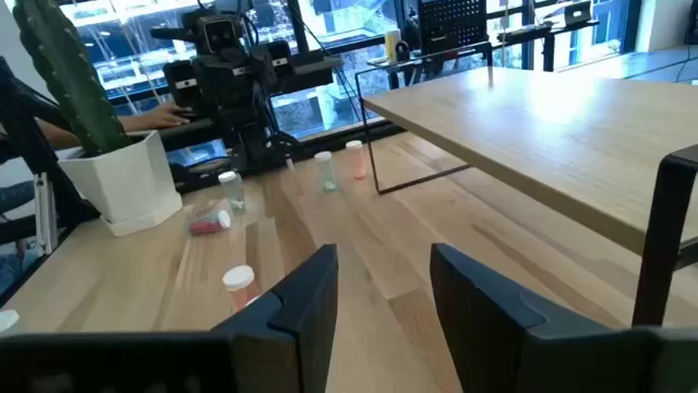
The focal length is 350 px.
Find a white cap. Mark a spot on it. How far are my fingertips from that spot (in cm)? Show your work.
Where the fingertips would meet: at (390, 257), depth ≈ 10.9 cm
White cap: at (238, 277), depth ≈ 30.4 cm
Forward = object depth - fingertip depth = 30.4 - 10.9 = 19.5 cm
Right of the fingertips ≈ -11.3 cm
Down from the fingertips ≈ 5.1 cm
Distance = √(forward² + right² + down²) = √(19.5² + (-11.3)² + 5.1²) = 23.1 cm
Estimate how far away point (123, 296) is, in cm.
42.0
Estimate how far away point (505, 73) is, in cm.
44.5
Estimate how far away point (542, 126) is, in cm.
26.2
